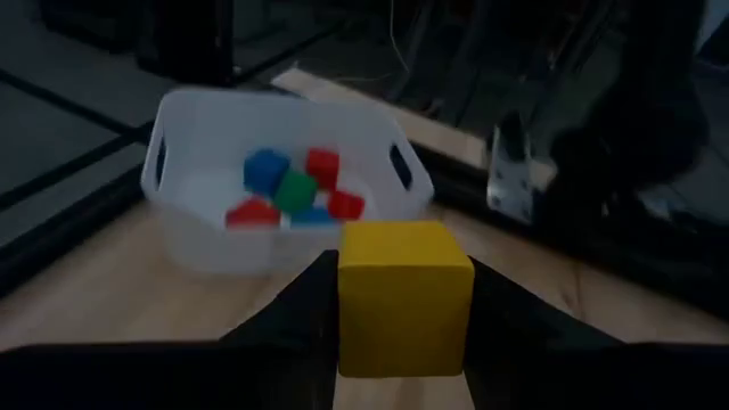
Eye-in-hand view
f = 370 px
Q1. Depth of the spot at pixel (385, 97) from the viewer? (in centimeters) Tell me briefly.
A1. In this image, the depth of the spot at pixel (385, 97) is roughly 239.6 centimeters.

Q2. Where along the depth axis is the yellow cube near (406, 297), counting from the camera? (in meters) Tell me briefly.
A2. Measured from the camera, the yellow cube near (406, 297) is 0.079 meters away.

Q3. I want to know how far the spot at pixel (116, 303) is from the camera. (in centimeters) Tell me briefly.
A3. Along the camera's viewing axis, the spot at pixel (116, 303) is 23.9 centimeters out.

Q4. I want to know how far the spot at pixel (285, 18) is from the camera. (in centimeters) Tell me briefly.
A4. Relative to the camera, the spot at pixel (285, 18) sits at a depth of 297.8 centimeters.

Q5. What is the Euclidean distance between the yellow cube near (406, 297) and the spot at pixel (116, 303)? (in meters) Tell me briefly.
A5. Going straight from the yellow cube near (406, 297) to the spot at pixel (116, 303) covers 0.239 meters.

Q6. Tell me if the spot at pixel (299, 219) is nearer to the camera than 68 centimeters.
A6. yes

